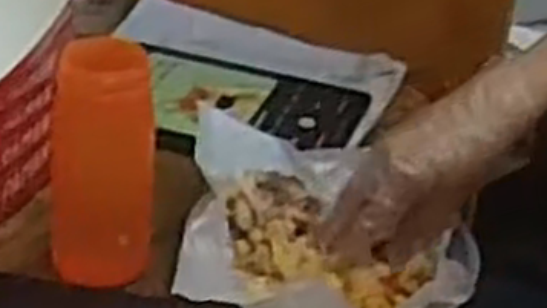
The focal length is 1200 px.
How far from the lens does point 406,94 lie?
1.19 m

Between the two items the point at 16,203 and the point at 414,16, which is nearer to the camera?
the point at 16,203

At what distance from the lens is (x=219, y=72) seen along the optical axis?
1.13 meters

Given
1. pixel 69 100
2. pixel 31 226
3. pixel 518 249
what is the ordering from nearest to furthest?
pixel 69 100
pixel 31 226
pixel 518 249

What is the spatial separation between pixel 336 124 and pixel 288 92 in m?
0.07

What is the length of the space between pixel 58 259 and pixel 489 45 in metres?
0.49

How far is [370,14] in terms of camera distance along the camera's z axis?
1175 mm

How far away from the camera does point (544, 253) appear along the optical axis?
1164mm

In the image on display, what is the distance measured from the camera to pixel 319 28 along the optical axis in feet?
3.90

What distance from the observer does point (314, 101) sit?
1081 mm

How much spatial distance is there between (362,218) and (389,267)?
0.04 metres

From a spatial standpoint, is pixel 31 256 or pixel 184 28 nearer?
pixel 31 256

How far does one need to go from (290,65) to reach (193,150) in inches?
10.50

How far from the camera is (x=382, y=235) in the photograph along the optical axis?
86.4cm

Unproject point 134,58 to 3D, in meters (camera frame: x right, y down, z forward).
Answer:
(-0.093, -0.064, 0.798)

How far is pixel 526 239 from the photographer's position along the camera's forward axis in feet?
3.78

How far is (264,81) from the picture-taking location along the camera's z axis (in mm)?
1120

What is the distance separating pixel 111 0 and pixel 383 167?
1.554ft

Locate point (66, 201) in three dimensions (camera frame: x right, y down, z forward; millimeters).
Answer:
(-143, 33, 827)

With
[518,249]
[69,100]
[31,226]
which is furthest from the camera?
[518,249]

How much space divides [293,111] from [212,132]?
0.14 meters

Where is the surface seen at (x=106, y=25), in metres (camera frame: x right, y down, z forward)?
(-0.170, -0.131, 1.214)

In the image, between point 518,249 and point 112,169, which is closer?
point 112,169
